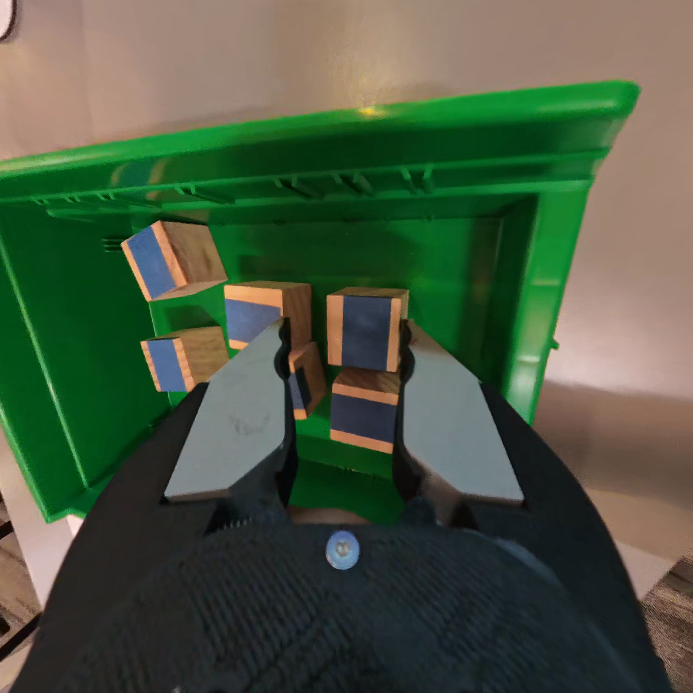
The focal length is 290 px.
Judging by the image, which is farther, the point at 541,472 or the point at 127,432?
the point at 127,432

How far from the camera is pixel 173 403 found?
0.276 meters

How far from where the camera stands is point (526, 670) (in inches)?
1.50

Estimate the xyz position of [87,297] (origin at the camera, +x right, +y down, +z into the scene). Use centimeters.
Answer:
(-18.3, -3.5, 20.5)

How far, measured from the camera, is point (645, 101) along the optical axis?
4.87 inches

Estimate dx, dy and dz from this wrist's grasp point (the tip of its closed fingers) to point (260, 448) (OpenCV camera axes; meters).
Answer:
(-0.021, 0.040, -0.081)

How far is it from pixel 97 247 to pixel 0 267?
0.052 metres

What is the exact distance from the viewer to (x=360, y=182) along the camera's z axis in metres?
0.102

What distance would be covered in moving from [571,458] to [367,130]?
8.24 inches

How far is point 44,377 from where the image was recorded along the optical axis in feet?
0.629

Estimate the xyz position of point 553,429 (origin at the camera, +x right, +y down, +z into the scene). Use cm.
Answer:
(12.6, 5.1, 17.7)

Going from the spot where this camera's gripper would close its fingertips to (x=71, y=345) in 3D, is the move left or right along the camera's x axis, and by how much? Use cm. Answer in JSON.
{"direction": "left", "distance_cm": 18.9}

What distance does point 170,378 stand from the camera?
0.208 meters

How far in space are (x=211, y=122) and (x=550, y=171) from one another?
197 millimetres

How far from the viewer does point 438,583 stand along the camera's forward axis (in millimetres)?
46

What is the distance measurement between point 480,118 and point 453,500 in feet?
0.274

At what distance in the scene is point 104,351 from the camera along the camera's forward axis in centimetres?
22.0

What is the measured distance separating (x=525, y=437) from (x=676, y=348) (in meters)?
0.141

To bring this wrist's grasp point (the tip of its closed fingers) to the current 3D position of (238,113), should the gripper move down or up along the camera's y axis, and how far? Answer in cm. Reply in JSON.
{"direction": "up", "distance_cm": 12.8}

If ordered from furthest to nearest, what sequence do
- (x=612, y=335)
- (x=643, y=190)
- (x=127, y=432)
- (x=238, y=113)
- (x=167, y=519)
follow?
1. (x=127, y=432)
2. (x=238, y=113)
3. (x=612, y=335)
4. (x=643, y=190)
5. (x=167, y=519)

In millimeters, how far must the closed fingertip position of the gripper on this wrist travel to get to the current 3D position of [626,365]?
151

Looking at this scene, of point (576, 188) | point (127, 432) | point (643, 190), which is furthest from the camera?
point (127, 432)

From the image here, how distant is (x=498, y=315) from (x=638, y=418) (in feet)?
0.334

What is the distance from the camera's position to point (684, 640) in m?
0.983

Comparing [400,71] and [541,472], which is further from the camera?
[400,71]

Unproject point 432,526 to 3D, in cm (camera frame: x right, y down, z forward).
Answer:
(1.6, 3.4, 5.5)

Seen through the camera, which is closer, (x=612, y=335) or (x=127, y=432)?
(x=612, y=335)
